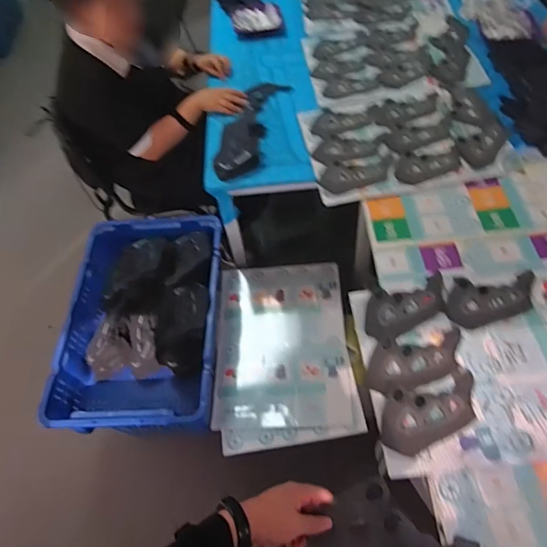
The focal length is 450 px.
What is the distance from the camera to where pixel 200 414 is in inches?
44.76

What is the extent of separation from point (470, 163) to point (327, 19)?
935 millimetres

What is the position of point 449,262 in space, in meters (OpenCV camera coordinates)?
(0.419, -0.026, 1.069)

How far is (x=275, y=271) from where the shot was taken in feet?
5.11

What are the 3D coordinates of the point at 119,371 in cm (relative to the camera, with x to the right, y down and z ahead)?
(-46.4, 29.5, 134.7)

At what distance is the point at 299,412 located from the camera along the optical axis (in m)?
1.31

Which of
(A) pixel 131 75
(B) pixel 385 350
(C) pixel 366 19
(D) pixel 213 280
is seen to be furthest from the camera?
(C) pixel 366 19

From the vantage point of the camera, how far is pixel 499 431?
2.752 ft

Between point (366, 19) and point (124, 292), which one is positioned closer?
point (124, 292)

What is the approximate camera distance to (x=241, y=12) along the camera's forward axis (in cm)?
176.7

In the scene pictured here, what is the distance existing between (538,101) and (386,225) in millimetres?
606

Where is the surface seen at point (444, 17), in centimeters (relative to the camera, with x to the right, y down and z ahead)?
(64.3, -96.2, 168.6)

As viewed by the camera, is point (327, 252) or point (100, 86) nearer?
point (100, 86)

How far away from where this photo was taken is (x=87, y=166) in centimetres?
165.5

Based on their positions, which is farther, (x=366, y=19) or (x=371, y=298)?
(x=366, y=19)

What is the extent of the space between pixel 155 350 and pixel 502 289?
3.073ft

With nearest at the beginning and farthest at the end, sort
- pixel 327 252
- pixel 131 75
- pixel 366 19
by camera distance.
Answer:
pixel 131 75 → pixel 366 19 → pixel 327 252

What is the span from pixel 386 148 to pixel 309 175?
9.73 inches

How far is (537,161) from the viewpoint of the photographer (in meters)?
1.27

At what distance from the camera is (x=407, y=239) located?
111.4cm

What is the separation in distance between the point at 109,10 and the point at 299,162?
27.31 inches

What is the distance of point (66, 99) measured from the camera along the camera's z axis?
1.51 meters

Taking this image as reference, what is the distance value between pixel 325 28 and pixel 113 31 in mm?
808
